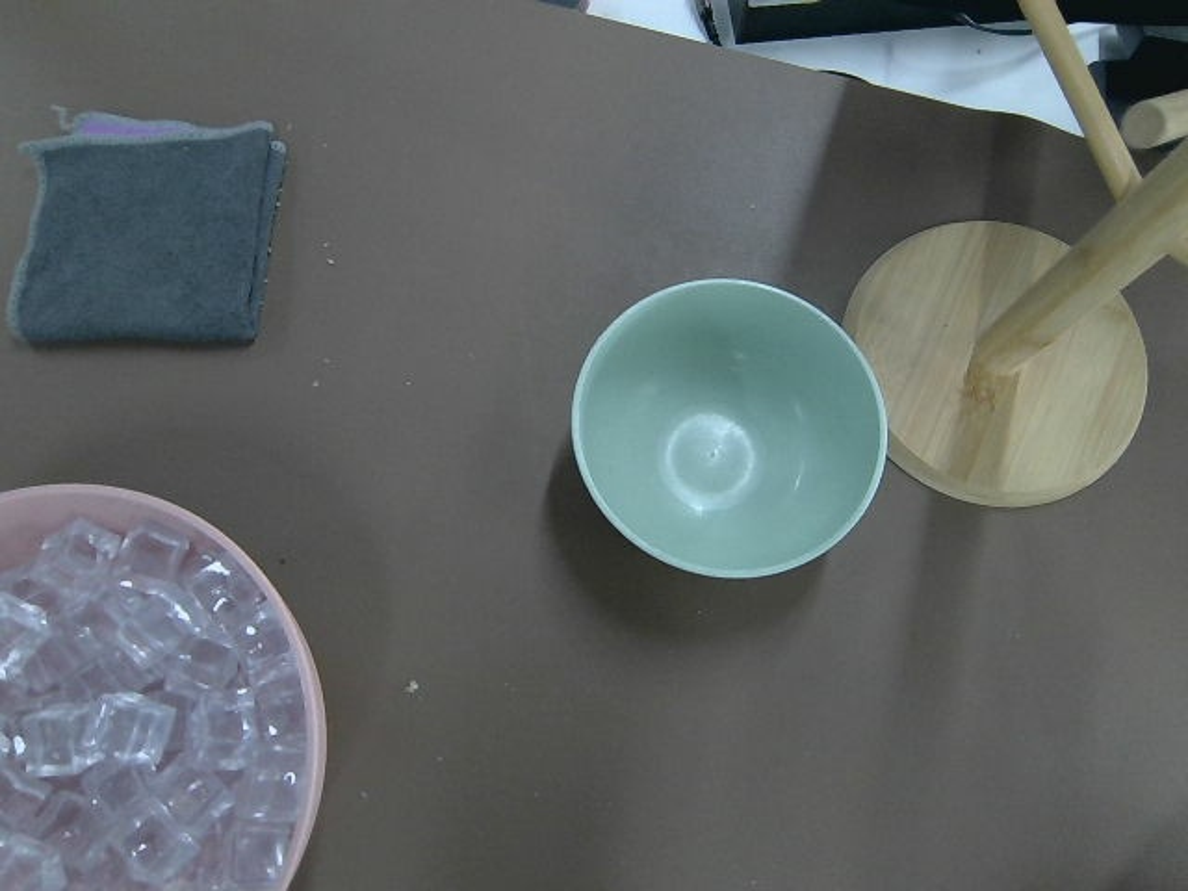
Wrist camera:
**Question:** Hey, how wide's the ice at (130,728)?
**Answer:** around 0.030 m

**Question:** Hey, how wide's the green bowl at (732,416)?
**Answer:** around 0.134 m

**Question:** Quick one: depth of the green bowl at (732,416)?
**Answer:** around 0.416 m

